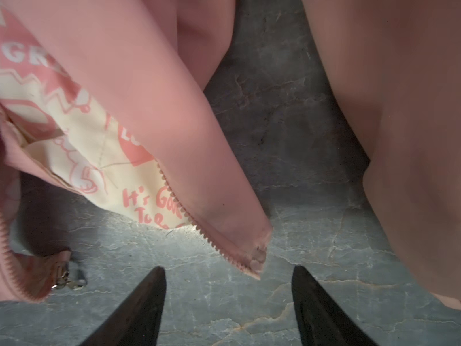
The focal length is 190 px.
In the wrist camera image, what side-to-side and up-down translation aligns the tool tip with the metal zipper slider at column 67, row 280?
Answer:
left 13.2 cm and down 6.4 cm
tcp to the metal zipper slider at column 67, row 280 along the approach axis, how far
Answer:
about 4.4 cm
